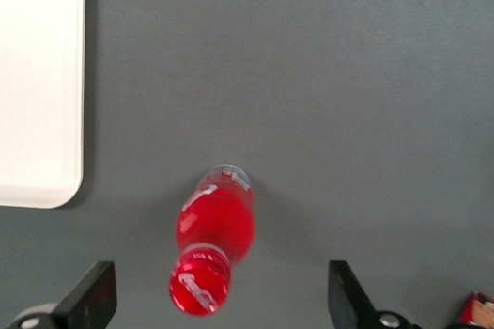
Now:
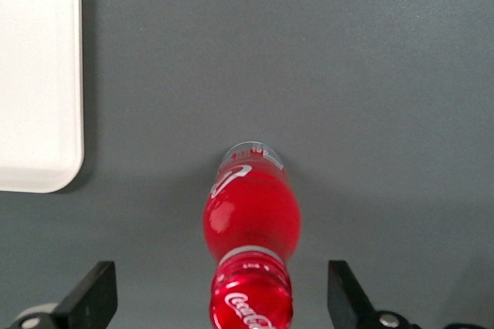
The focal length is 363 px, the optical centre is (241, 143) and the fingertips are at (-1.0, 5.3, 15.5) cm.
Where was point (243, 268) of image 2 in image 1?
[194, 257]
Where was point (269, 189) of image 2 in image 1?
[227, 204]
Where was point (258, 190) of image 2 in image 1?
[218, 205]
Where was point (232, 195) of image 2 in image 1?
[197, 208]
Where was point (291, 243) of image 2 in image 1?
[243, 247]
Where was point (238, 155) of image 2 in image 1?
[211, 177]
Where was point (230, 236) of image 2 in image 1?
[191, 236]
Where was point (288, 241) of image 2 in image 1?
[239, 244]
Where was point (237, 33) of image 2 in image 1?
[213, 74]
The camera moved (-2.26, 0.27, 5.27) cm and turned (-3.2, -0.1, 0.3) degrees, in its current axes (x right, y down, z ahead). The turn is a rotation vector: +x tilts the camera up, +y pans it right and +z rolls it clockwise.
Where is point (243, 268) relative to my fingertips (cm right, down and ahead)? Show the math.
Match in image 1: (194, 257)
Lens distortion: small
Corrected for the turn = (194, 257) rotated by (3.2, 0.1, -0.3) degrees = (196, 235)
Parallax in x = 196 − 243 = -47 px
Pixels from centre = 196 − 241 = -45 px
Depth = (focal length × move right − pixels from centre × move ahead) / parallax = (363 × (-2.26) − (-45) × 5.27) / (-47) = (-820.38 − (-237.15)) / (-47) = -583.23 / (-47) = 12.4 cm
Right of the camera = (x − centre x) × depth / focal length = (243 − 241) × 12.4 / 363 = 0.1 cm
Down from the camera = (y − centre y) × depth / focal length = (268 − 143) × 12.4 / 363 = 4.3 cm
From the fingertips = (right, down, depth) − fingertips = (0.1, 4.3, 12.4) − (-1.0, 5.3, 15.5) = (1.1, -1.0, -3.1) cm
Would closing now pinch that exact spot? maybe
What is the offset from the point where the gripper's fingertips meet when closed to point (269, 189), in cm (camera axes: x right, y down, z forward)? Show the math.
Match in image 1: (227, 204)
Lens distortion: small
Corrected for the turn = (227, 204) rotated by (3.2, 0.1, -0.3) degrees = (228, 183)
Parallax in x = 228 − 269 = -41 px
Pixels from centre = 228 − 241 = -13 px
Depth = (focal length × move right − pixels from centre × move ahead) / parallax = (363 × (-2.26) − (-13) × 5.27) / (-41) = (-820.38 − (-68.51)) / (-41) = -751.87 / (-41) = 18.3 cm
Right of the camera = (x − centre x) × depth / focal length = (269 − 241) × 18.3 / 363 = 1.4 cm
Down from the camera = (y − centre y) × depth / focal length = (189 − 143) × 18.3 / 363 = 2.3 cm
From the fingertips = (right, down, depth) − fingertips = (1.4, 2.3, 18.3) − (-1.0, 5.3, 15.5) = (2.4, -3.0, 2.8) cm
Would closing now pinch that exact spot? no
